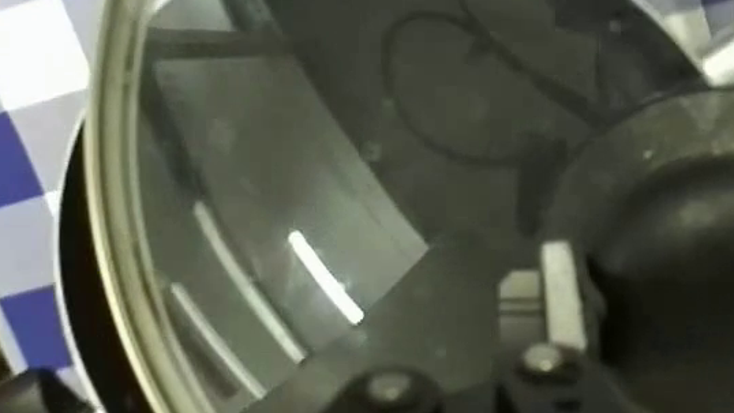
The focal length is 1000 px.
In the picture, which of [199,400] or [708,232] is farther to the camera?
[199,400]

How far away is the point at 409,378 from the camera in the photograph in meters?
0.120

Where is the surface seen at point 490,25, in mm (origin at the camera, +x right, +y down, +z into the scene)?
(27, -39, 215)

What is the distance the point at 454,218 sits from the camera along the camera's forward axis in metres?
0.222

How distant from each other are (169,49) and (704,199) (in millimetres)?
126

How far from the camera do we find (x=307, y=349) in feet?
0.777

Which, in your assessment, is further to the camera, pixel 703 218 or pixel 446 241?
pixel 446 241

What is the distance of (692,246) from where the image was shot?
0.504ft

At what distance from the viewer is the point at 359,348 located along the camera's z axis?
9.15 inches

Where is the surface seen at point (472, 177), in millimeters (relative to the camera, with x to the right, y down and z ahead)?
(23, -6, 220)

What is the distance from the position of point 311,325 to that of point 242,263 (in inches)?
0.84

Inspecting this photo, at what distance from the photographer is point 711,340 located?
156mm

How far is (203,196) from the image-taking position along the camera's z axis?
0.237 m

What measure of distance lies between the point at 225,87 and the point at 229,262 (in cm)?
4.0

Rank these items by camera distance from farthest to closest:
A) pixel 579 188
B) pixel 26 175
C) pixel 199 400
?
pixel 26 175, pixel 199 400, pixel 579 188

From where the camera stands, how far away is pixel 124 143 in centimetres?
23.4

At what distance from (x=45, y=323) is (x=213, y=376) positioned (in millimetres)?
282

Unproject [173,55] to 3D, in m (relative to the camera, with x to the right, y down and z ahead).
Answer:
(-0.041, -0.033, 0.229)

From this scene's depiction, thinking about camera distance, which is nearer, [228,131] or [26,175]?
[228,131]

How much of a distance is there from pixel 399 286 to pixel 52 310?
31.1cm

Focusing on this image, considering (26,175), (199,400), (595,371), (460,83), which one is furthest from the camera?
(26,175)

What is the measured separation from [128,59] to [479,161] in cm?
7.9

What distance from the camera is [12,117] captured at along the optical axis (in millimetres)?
478
